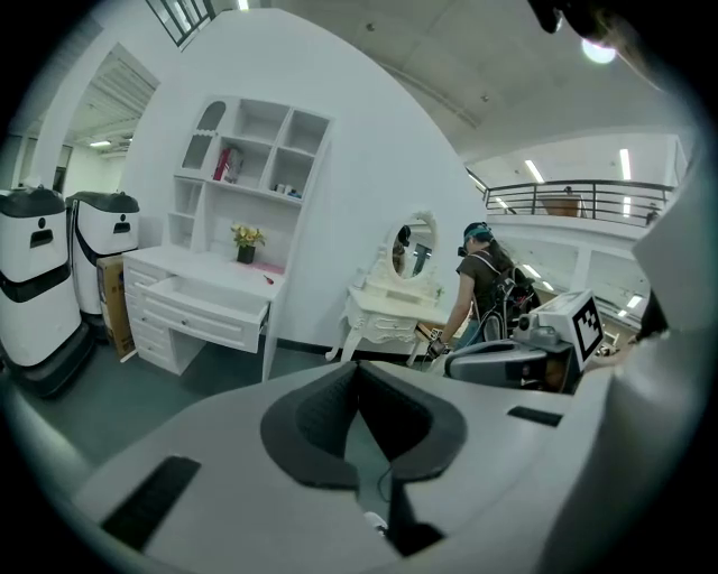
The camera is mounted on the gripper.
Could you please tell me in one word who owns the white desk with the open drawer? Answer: Unknown.
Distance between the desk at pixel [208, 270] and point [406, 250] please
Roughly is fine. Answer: Roughly 1.5 metres.
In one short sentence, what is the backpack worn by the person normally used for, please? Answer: A backpack is normally used for carrying things on one's back.
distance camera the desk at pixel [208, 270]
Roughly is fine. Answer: That's 0.8 metres.
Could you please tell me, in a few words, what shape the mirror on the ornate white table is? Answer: It is oval.
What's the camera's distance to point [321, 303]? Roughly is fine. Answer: Roughly 1.5 metres from the viewpoint.
